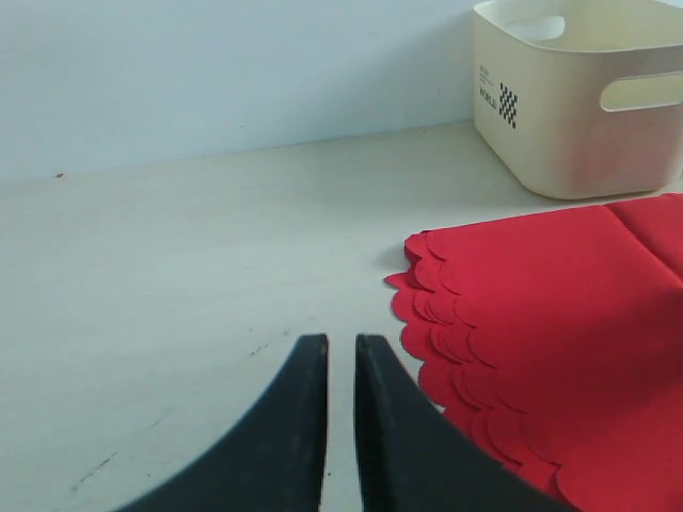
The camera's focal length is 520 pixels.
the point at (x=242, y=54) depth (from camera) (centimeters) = 62.6
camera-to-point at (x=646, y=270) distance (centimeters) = 39.9
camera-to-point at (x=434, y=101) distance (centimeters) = 69.2
